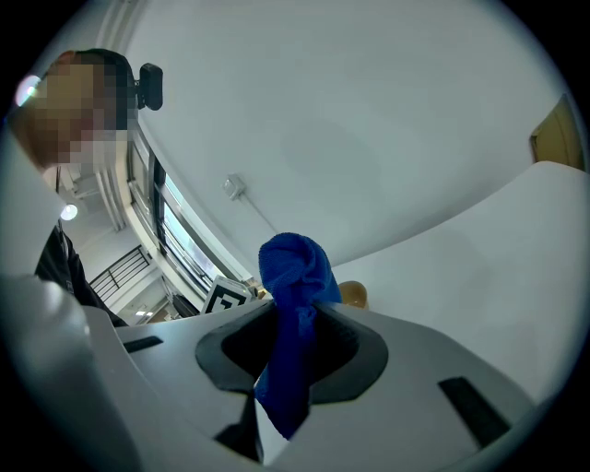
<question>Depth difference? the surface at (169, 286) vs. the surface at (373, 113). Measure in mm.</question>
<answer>2588 mm.</answer>
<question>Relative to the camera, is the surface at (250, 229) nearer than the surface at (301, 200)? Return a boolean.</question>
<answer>False</answer>
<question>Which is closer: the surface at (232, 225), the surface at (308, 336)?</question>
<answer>The surface at (308, 336).</answer>
